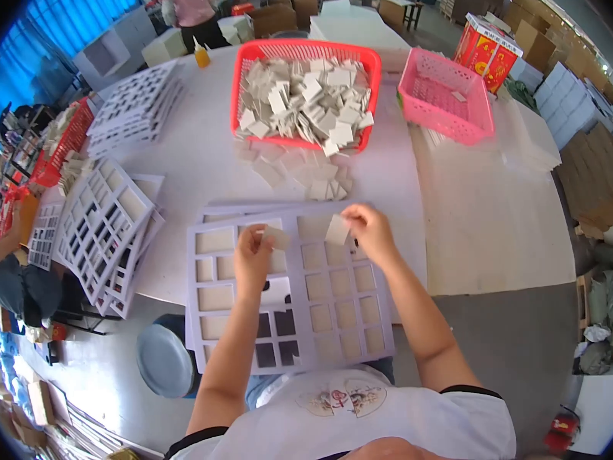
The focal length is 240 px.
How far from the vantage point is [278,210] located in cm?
54.5

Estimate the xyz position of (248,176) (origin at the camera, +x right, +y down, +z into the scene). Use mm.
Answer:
(-158, -145, 619)

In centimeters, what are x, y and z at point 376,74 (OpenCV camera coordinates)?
(16.8, -38.3, 47.0)

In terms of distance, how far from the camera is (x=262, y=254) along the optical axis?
41.2 cm

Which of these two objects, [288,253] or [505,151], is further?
[505,151]

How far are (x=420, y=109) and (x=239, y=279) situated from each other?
0.594 m

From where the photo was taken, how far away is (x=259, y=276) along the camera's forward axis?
1.297 feet

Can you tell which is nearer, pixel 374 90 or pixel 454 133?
pixel 374 90

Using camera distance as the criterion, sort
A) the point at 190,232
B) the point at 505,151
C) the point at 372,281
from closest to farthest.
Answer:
the point at 372,281
the point at 190,232
the point at 505,151

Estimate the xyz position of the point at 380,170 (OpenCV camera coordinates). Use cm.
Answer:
(19.5, -15.8, 59.2)

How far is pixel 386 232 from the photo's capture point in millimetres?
389

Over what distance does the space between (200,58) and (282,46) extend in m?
0.658

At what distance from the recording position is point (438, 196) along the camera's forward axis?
0.588m

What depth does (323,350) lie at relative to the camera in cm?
42.5

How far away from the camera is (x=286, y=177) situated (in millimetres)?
598

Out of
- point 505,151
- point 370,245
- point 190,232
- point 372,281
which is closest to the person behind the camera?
point 370,245

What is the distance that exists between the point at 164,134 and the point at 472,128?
1018mm

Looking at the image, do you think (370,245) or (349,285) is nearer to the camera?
(370,245)

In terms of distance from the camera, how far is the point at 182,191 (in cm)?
65.2

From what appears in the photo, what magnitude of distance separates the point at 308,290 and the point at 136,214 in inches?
18.97

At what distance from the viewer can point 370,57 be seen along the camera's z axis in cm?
45.0

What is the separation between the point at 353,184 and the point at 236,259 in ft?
1.126

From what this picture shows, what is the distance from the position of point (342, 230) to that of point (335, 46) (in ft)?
1.519
